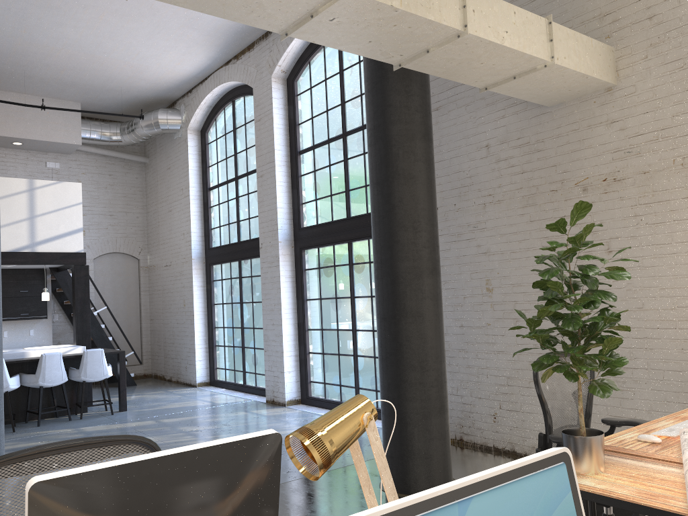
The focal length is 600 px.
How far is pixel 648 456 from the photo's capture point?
253cm

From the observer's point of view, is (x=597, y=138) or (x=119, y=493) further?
(x=597, y=138)

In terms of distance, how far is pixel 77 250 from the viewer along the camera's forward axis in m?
9.30

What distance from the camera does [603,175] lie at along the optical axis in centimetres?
466

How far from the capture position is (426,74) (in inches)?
184

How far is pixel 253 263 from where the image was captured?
31.9 ft

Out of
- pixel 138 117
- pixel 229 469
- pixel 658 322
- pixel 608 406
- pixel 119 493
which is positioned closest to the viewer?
pixel 119 493

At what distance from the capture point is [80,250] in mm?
9319

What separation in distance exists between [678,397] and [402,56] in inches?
120

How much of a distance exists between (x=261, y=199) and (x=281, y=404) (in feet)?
9.89

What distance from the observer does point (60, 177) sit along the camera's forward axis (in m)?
11.8

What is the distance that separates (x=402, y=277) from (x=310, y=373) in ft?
14.1

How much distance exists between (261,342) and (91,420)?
2.70 metres

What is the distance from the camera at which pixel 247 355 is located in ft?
32.5

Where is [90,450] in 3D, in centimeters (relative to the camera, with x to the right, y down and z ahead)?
(-80, 58, 187)

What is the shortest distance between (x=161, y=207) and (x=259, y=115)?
4112 millimetres

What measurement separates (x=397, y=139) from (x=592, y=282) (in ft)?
8.00

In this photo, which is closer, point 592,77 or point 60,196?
point 592,77

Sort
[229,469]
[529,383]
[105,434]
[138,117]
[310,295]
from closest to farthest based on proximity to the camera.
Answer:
[229,469], [529,383], [105,434], [310,295], [138,117]

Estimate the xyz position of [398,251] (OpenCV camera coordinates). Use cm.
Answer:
(41, -12, 450)

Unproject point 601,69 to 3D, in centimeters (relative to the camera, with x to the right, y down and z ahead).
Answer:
(192, -147, 443)

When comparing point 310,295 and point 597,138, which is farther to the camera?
point 310,295

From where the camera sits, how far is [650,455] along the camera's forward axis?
8.35ft
